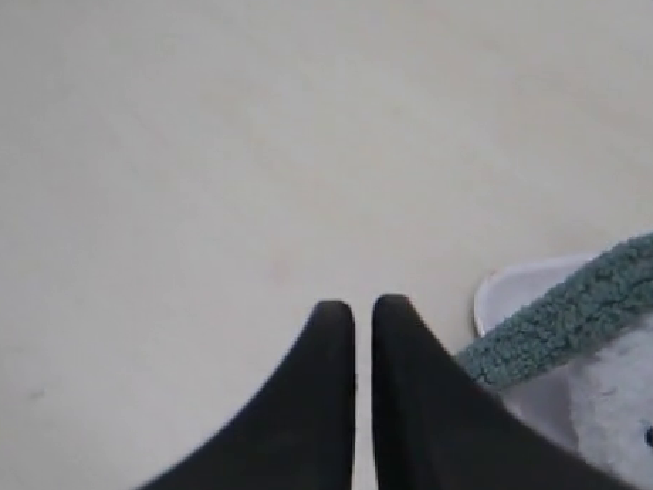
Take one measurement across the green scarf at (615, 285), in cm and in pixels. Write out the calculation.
Physical span: about 3.2 cm
Endpoints: (600, 255), (635, 323)
Span in the image = sqrt((635 - 600)^2 + (323 - 255)^2) = 76 px
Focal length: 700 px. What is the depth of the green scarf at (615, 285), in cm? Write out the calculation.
Depth = focal length * physical span / span in the image = 700 * 3.2 / 76 = 29.5 cm
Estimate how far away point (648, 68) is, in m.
0.527
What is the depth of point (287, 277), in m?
0.416
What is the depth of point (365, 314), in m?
0.402
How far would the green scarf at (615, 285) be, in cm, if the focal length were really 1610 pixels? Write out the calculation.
Depth = focal length * physical span / span in the image = 1610 * 3.2 / 76 = 67.8 cm
